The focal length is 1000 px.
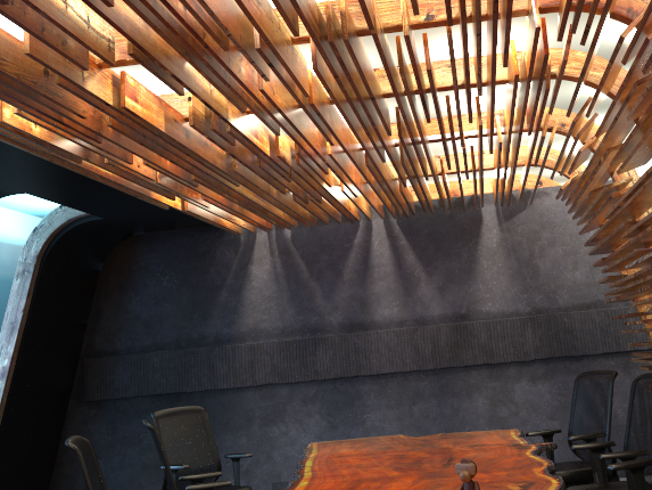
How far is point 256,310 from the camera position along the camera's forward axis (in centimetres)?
1138

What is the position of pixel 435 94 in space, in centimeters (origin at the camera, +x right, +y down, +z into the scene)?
(63, -86, 569)

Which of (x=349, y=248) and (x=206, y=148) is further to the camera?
(x=349, y=248)

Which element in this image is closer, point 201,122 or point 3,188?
point 201,122

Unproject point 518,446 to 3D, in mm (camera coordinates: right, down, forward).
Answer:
(1316, 1346, 7139)

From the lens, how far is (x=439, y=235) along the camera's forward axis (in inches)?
439

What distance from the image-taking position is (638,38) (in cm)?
445

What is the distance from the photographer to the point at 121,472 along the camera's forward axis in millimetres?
11447

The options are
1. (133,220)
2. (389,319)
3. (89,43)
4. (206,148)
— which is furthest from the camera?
(389,319)

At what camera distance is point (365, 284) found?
11218 millimetres

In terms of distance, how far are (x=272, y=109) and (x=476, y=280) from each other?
564 cm

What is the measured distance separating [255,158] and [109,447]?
509 cm

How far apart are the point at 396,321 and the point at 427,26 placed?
643 cm

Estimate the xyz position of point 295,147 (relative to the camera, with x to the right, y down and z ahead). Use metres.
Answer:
(-0.22, -0.68, 7.08)

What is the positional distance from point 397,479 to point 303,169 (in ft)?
8.65

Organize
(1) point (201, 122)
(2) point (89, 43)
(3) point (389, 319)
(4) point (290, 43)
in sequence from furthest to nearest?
1. (3) point (389, 319)
2. (1) point (201, 122)
3. (4) point (290, 43)
4. (2) point (89, 43)

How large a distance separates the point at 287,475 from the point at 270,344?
1.34m

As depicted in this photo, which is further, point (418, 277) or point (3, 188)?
point (418, 277)

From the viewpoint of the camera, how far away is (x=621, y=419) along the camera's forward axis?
10.7 meters

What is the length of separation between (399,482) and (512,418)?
529cm

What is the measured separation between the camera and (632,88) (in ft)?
16.8

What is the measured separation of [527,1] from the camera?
486cm

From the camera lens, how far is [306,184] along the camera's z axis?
867 centimetres
